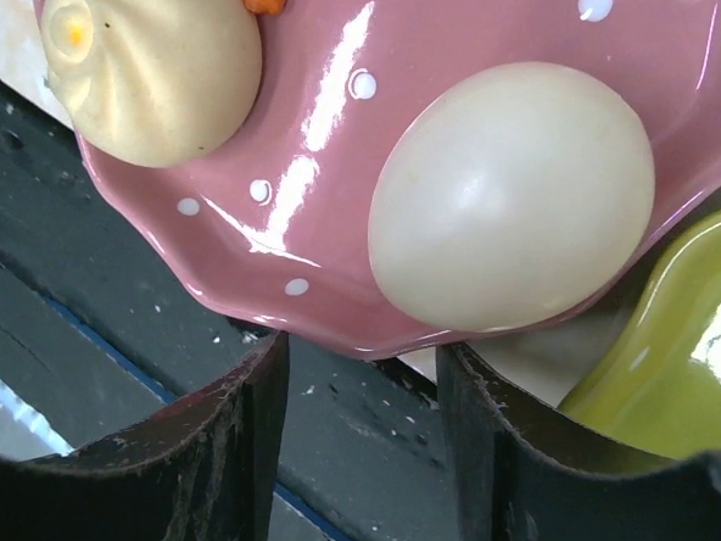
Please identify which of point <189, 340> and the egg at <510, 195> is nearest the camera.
The egg at <510, 195>.
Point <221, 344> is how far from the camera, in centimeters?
Approximately 18.3 cm.
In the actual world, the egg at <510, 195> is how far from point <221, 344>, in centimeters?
Approximately 12.6 cm.
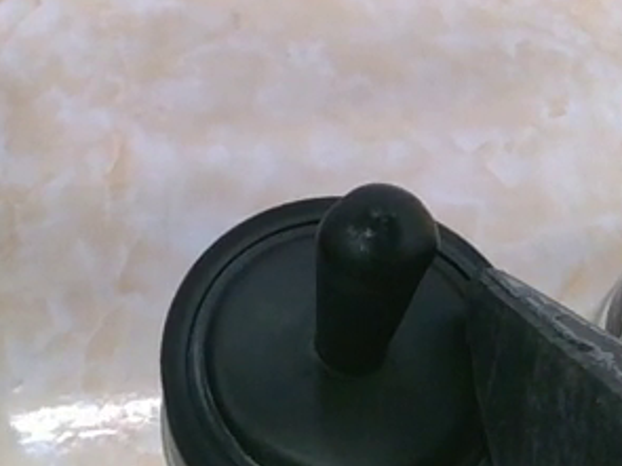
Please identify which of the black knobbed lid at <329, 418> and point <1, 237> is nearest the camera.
The black knobbed lid at <329, 418>.
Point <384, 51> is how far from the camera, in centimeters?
Approximately 33.2 cm.
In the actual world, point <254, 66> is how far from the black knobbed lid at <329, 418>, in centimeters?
Approximately 20.4 cm.
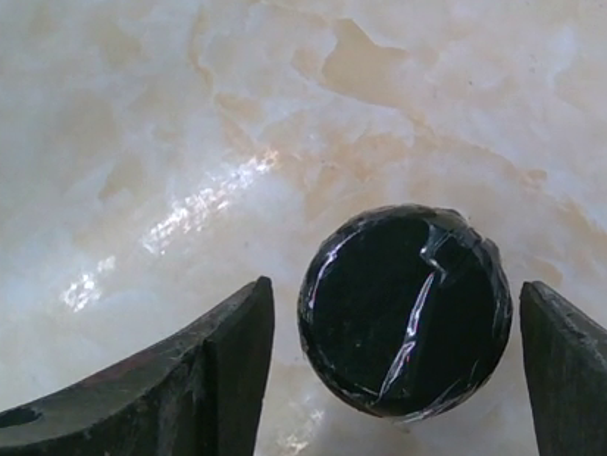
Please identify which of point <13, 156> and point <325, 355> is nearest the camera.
Point <325, 355>.
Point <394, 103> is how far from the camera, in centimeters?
Approximately 23.8 cm.
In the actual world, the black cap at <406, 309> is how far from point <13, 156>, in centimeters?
Approximately 20.0 cm.
